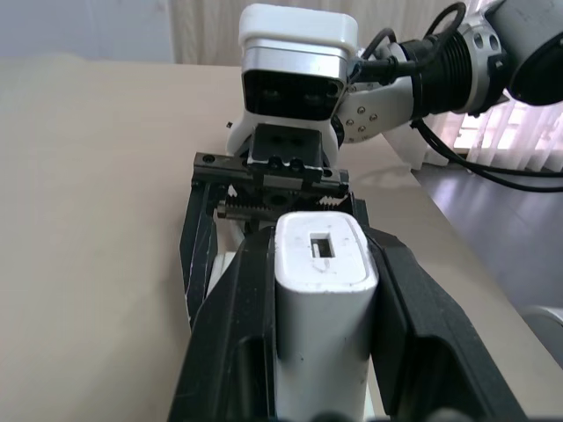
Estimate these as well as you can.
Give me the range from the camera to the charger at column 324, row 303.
The depth is 70 millimetres.
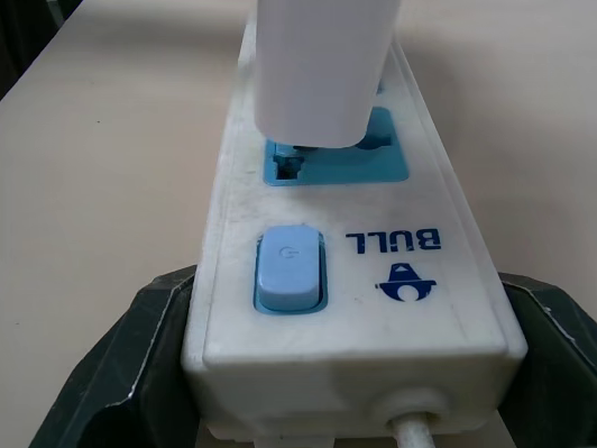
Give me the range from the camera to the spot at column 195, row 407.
The depth is 74 millimetres.
